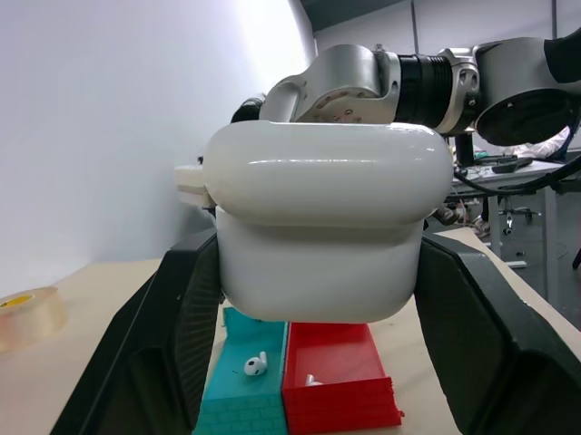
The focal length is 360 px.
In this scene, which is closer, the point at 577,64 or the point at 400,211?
the point at 400,211

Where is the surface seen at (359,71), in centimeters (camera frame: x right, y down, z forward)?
(4.8, -10.2, 24.3)

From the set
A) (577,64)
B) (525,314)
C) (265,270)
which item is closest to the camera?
(525,314)

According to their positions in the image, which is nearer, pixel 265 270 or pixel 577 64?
pixel 265 270

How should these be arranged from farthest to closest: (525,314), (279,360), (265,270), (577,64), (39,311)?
(39,311) → (279,360) → (577,64) → (265,270) → (525,314)

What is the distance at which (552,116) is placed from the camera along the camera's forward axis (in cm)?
25.7

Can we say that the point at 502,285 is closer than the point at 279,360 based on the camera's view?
Yes

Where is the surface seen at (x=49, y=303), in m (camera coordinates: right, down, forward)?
(-0.374, 0.129, 0.555)

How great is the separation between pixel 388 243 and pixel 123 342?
0.06 metres

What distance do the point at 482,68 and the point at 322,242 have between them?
0.822ft

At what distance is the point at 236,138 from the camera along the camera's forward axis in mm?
78

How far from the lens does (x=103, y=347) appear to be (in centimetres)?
6.1

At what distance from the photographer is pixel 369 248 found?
0.08m

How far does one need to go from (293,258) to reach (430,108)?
0.22 m

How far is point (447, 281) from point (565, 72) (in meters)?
0.25

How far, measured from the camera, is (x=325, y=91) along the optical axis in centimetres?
24.5

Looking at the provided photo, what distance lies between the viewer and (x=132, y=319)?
6.4 cm

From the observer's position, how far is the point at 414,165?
7.2 centimetres

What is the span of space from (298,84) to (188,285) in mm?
231

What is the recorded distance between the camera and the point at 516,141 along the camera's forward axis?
278 mm

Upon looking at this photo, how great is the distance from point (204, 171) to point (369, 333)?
32.8cm

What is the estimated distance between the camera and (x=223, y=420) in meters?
0.26

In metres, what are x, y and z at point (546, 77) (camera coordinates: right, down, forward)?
(0.177, -0.099, 0.242)
